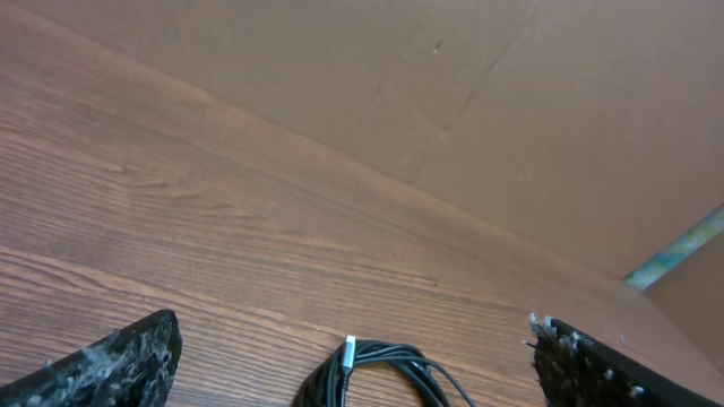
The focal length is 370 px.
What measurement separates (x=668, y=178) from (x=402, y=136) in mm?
592

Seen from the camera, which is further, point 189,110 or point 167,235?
point 189,110

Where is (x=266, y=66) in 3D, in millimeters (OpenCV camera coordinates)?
(-144, -205, 543)

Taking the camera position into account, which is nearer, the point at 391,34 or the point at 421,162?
the point at 391,34

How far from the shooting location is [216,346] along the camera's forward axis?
254 mm

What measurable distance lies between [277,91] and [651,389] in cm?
57.3

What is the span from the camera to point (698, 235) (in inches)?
34.23

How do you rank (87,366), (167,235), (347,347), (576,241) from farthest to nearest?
(576,241)
(167,235)
(347,347)
(87,366)

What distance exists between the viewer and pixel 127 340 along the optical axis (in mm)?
75

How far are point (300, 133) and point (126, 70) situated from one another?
0.25 m

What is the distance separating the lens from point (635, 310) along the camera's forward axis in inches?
31.54

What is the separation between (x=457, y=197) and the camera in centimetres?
72.3

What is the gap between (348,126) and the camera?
613 millimetres

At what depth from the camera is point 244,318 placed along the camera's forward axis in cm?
28.3

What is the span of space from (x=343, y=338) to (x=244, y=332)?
0.283 feet

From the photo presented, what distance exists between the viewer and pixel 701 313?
829 millimetres

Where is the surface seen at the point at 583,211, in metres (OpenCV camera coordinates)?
(0.474, 0.017, 0.788)
